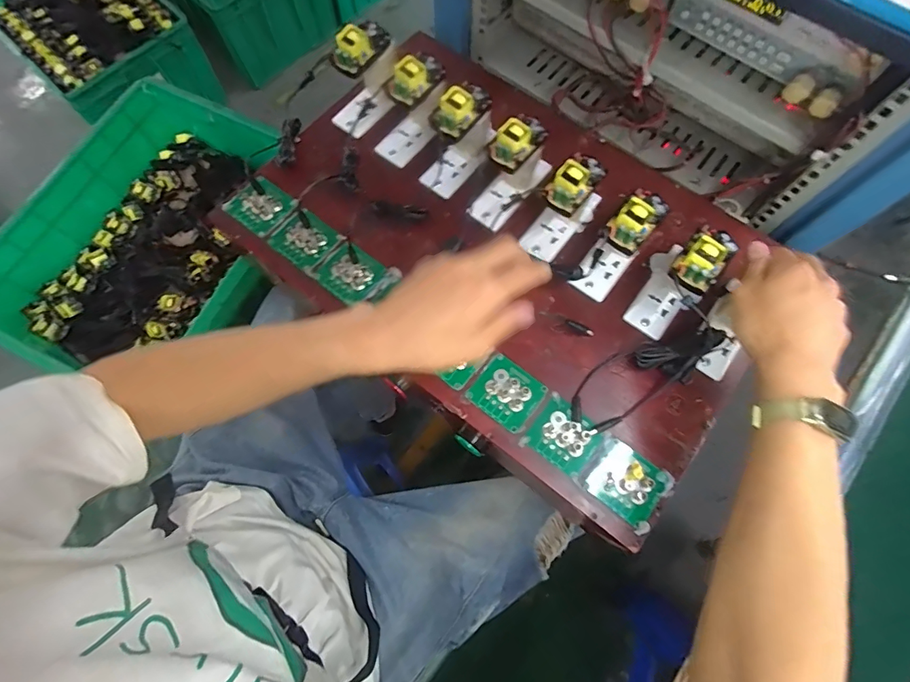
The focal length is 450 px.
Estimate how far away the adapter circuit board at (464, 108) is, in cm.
48.3
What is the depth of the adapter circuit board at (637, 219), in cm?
44.7
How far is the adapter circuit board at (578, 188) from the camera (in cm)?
46.0
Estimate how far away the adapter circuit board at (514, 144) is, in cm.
47.1
